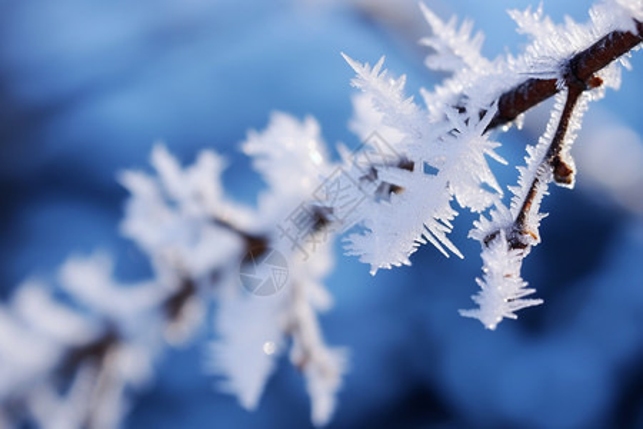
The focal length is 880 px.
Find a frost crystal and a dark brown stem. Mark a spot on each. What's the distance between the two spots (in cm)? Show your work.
Frost crystal: at (500, 285), depth: about 13.5 cm
Dark brown stem: at (550, 160), depth: about 13.4 cm
Gap across the image: about 2.0 cm
Depth gap = 13.5 - 13.4 = 0.1 cm
Distance = sqrt(gap across the image^2 + depth gap^2) = sqrt(2.0^2 + 0.1^2) = 2.0 cm
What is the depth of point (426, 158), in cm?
14.1
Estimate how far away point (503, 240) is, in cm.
13.4
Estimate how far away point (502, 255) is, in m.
0.133
